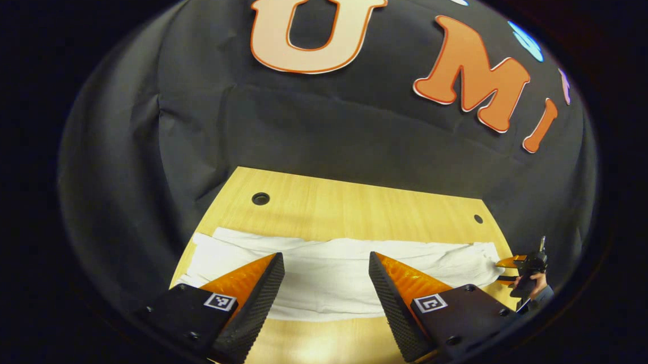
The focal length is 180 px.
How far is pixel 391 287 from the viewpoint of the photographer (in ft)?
0.280

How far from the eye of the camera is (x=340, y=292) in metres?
0.340

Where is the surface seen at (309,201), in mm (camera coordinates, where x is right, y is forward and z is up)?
(-47, 583, -71)

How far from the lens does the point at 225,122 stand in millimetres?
485

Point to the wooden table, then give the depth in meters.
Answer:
(362, 200), 0.617 meters

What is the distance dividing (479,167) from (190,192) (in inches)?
41.89

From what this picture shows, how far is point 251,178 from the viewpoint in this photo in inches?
24.96

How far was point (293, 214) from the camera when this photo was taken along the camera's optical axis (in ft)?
1.730

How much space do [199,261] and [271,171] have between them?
453mm

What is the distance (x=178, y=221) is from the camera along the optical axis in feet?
1.892

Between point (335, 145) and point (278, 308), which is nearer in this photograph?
point (278, 308)

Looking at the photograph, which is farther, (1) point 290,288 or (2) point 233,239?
(2) point 233,239

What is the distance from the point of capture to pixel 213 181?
570mm

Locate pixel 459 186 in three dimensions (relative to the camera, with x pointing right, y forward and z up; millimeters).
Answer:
(558, 600, -22)

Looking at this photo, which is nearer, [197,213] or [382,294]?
[382,294]

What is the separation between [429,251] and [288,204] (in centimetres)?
47.8

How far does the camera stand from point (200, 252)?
35.3cm

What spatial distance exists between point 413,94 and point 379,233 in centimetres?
44.6
